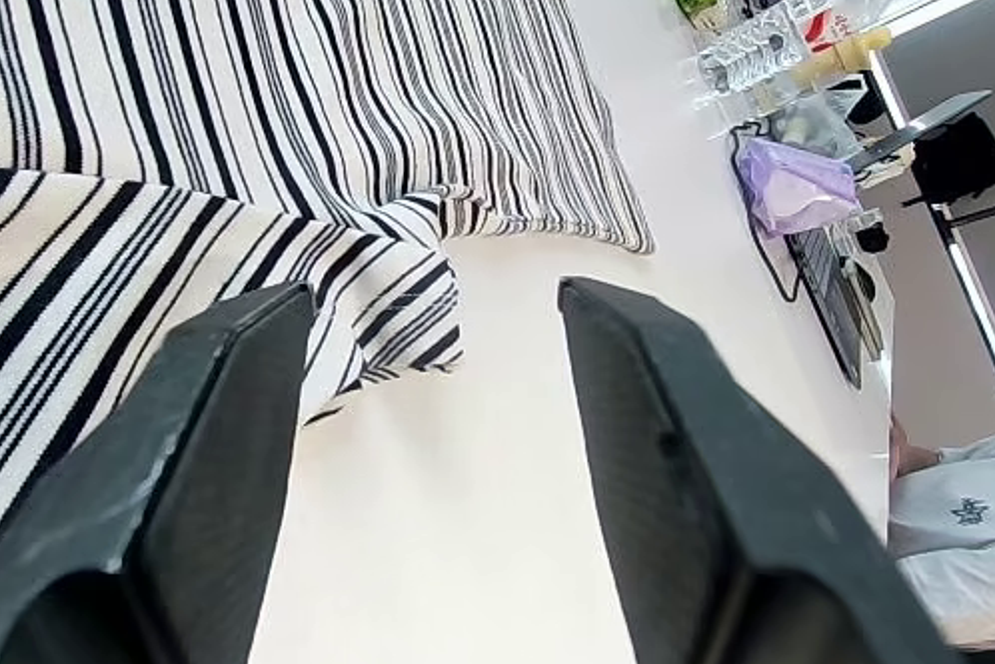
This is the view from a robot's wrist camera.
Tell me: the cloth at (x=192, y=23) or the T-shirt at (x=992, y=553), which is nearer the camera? cloth
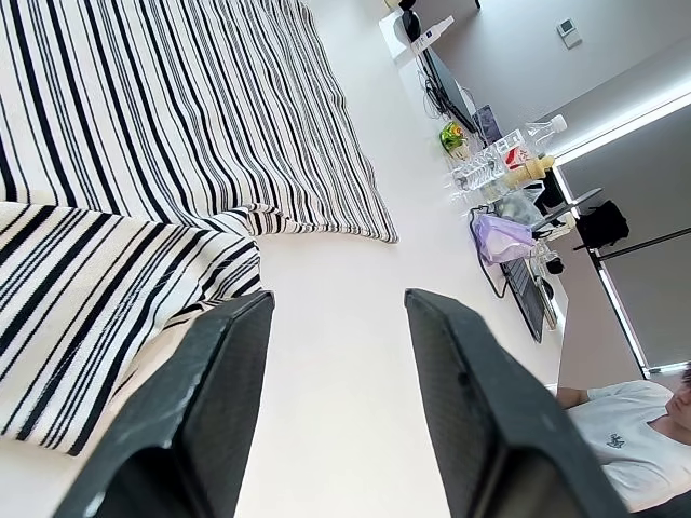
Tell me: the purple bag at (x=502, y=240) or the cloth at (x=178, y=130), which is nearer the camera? cloth
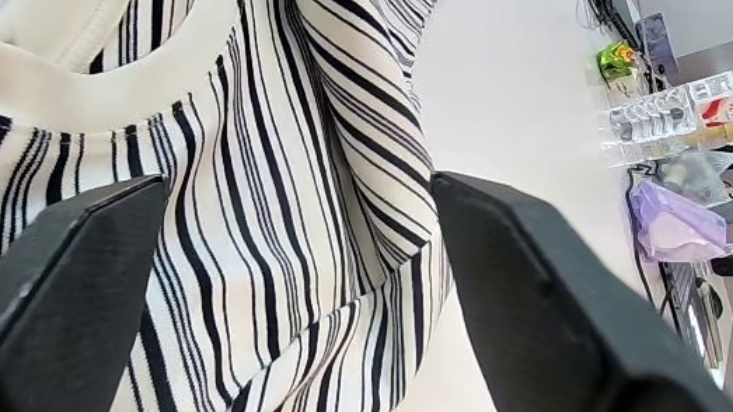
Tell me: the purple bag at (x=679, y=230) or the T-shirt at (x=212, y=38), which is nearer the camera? T-shirt
